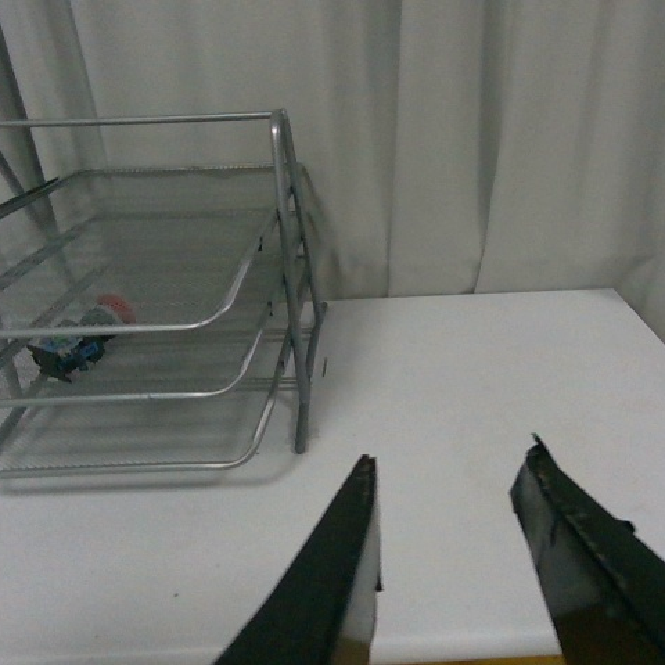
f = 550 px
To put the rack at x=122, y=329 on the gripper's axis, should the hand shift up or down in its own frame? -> down
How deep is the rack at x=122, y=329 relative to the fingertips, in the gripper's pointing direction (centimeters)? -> 24.4 cm
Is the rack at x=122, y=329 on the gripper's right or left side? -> left
